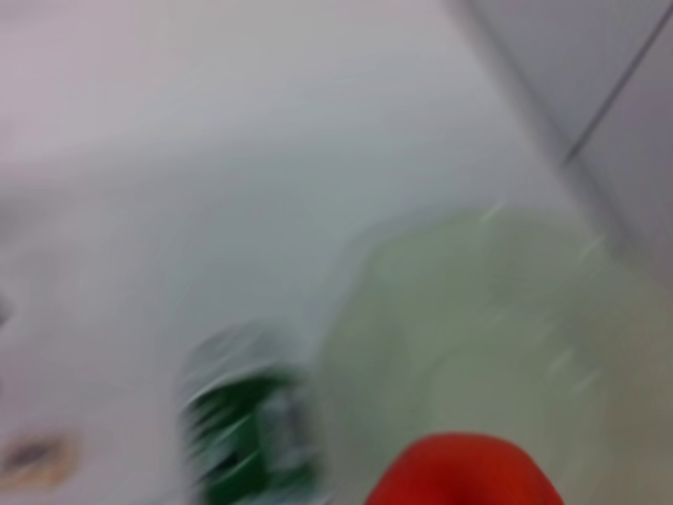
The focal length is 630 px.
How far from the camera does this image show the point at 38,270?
38.8cm

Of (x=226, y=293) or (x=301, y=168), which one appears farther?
(x=301, y=168)

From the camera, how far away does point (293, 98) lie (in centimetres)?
51.0

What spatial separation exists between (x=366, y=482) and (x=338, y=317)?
0.10m

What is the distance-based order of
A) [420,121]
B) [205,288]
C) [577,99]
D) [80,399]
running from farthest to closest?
[420,121]
[577,99]
[205,288]
[80,399]

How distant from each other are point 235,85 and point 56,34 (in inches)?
5.67

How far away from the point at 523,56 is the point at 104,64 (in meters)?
0.33

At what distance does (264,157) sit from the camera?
1.543ft

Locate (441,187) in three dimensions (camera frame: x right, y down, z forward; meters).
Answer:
(0.074, -0.051, 0.485)

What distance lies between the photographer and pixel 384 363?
1.274 feet

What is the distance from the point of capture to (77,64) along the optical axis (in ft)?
1.60

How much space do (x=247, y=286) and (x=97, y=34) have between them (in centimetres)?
25.8

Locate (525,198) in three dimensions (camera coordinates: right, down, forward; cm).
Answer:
(14.0, -4.3, 49.4)

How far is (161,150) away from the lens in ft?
1.50

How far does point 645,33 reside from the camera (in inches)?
15.67

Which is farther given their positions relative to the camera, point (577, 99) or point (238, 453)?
point (577, 99)

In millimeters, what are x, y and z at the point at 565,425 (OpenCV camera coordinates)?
(135, 104, 390)

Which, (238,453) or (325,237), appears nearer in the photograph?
(238,453)

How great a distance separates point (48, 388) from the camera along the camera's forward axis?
350 millimetres

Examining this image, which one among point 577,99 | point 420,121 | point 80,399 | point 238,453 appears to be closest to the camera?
point 238,453

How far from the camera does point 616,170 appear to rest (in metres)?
0.44

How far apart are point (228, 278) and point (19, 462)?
15.3 centimetres

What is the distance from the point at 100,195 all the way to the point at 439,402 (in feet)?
0.84
